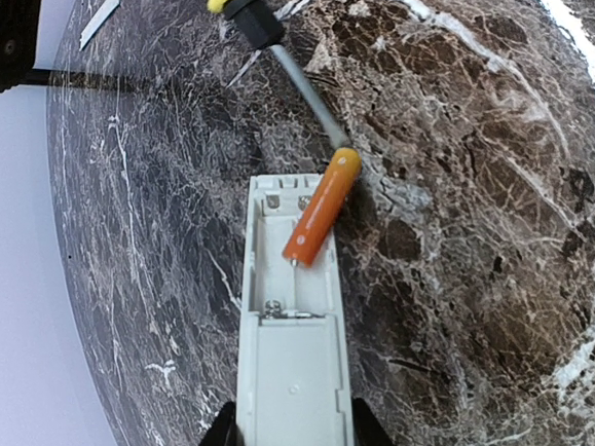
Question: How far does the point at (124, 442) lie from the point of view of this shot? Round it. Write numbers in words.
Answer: Sixteen inches.

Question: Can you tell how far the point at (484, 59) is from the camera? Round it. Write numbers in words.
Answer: Four inches.

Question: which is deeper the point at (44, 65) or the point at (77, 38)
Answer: The point at (44, 65).

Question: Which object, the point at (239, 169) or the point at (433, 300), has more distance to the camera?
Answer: The point at (239, 169).

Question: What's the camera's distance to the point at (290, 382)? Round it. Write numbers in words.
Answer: Three inches.

